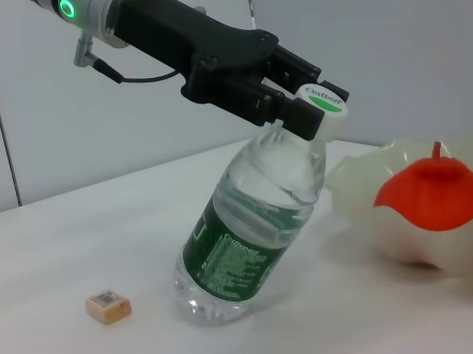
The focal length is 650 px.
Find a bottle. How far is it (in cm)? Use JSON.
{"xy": [264, 198], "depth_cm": 39.3}
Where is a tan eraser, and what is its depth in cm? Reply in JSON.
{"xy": [107, 306], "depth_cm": 47.8}
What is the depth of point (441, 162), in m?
0.480
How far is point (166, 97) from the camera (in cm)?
94.9
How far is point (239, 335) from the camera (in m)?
0.427
